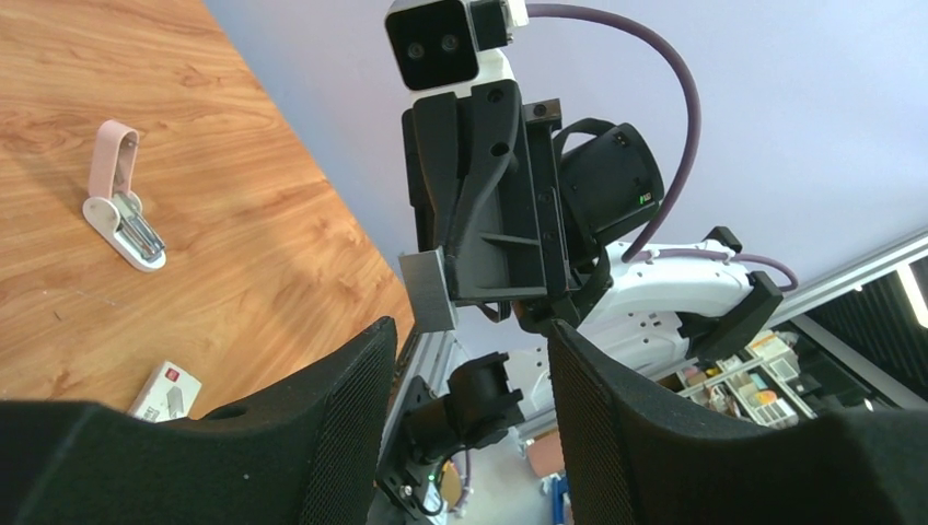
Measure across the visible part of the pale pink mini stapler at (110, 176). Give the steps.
True size ≈ 10.2 cm
Edge pixels: (99, 127), (132, 266)
Size in pixels = √((132 - 99)² + (266 - 127)²) = 143 px
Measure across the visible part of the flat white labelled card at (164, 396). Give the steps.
True size ≈ 3.2 cm
Edge pixels: (145, 385), (188, 410)
Size in pixels = √((188 - 145)² + (410 - 385)²) = 50 px
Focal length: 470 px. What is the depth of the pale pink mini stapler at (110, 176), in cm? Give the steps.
Depth = focal length × true size / size in pixels = 470 × 10.2 / 143 = 33.5 cm
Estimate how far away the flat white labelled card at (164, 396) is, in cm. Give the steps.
Depth = focal length × true size / size in pixels = 470 × 3.2 / 50 = 30.1 cm
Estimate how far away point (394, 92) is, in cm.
74.0
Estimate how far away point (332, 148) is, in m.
0.77
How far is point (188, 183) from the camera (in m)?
0.46
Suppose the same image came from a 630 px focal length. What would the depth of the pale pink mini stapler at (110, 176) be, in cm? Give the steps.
Depth = focal length × true size / size in pixels = 630 × 10.2 / 143 = 44.9 cm
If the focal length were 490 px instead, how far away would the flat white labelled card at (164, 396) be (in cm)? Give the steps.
Depth = focal length × true size / size in pixels = 490 × 3.2 / 50 = 31.4 cm
